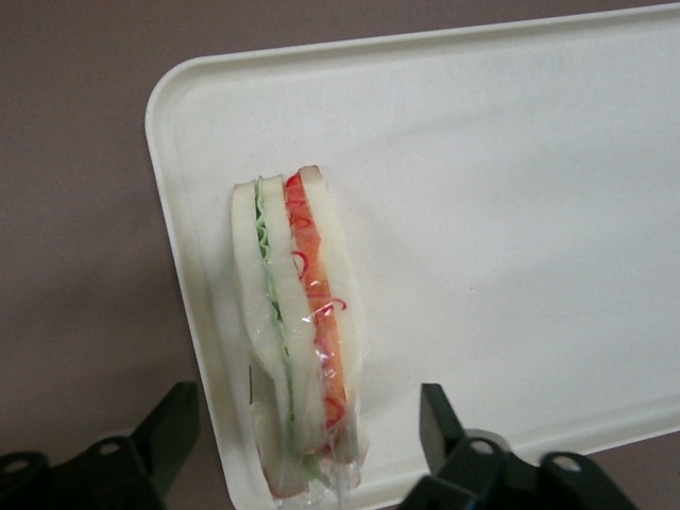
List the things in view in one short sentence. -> In view are a plastic-wrapped sandwich, a white tray, a brownish surface and two black gripper fingers.
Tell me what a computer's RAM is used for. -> Temporarily holding data in use
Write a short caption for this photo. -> A wrapped sandwich lies on a white tray in front of a black gripper.
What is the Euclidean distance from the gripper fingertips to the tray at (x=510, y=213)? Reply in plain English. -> approx 16.2 cm
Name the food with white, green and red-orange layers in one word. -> Sandwich
